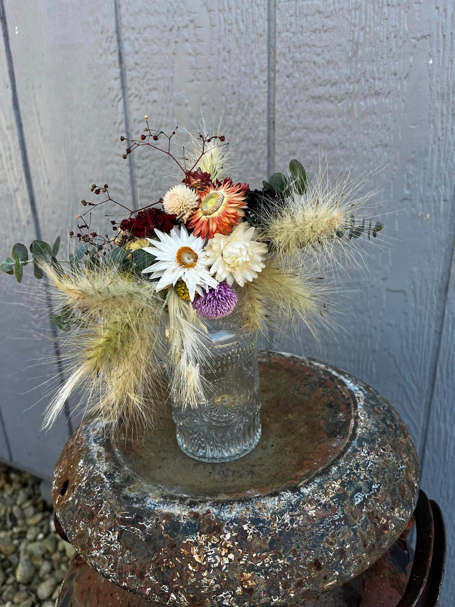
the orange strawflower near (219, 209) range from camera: 471 mm
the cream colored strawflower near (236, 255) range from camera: 465 mm
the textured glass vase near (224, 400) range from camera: 554 mm
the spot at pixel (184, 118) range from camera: 766 mm
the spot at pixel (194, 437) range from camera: 575 mm
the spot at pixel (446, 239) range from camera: 709 mm
